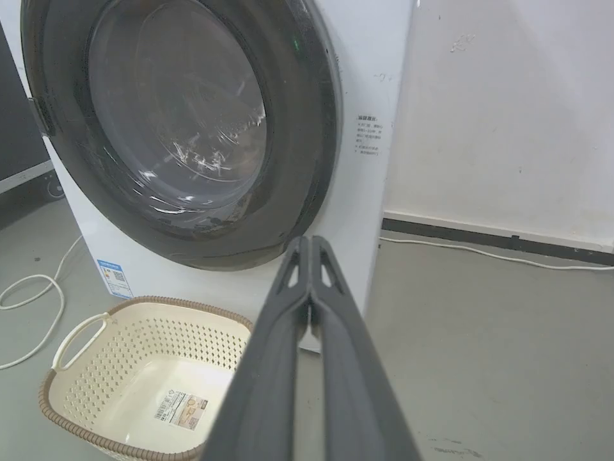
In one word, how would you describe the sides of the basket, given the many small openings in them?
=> Perforated
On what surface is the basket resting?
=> The basket is resting on a plain grey floor.
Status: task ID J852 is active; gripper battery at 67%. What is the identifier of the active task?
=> J852
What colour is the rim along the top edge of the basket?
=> Brown
Would you say the spot at pixel [52, 259] is behind the spot at pixel [75, 213], depth-wise, from the camera's view? Yes or no?
=> yes
The cream perforated basket at [86, 383] vs the white washing machine at [368, 82], which is nearer the lens?
=> the white washing machine
